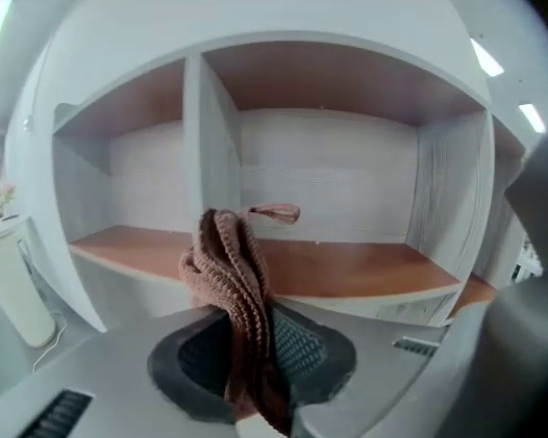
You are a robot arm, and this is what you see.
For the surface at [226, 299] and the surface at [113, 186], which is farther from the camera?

The surface at [113, 186].

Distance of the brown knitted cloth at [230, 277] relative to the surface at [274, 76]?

18.8 cm.

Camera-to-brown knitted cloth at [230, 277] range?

8.9 cm.

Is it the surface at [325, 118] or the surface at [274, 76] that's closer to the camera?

The surface at [274, 76].

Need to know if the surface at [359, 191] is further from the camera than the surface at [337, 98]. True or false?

True.

